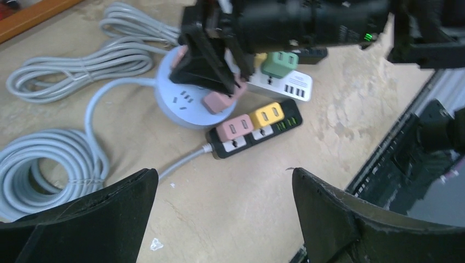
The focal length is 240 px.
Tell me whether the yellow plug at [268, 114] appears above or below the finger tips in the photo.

Above.

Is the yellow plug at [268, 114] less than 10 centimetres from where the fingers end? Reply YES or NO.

NO.

